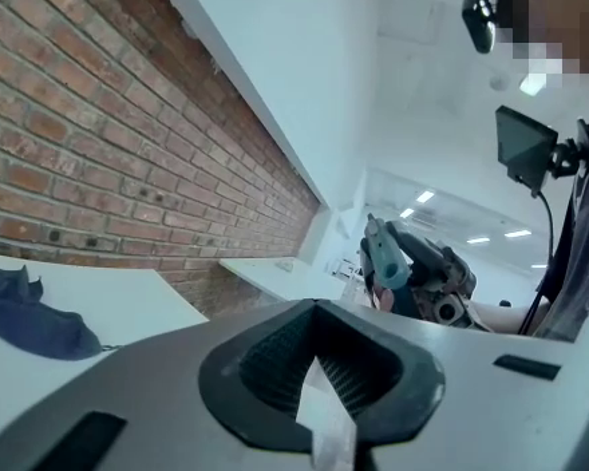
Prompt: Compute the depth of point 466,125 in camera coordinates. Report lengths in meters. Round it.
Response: about 1.9 meters

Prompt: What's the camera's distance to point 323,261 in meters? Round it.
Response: about 2.5 meters

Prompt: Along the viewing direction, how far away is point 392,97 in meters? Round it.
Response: about 2.0 meters

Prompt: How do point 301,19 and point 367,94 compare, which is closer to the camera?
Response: point 301,19

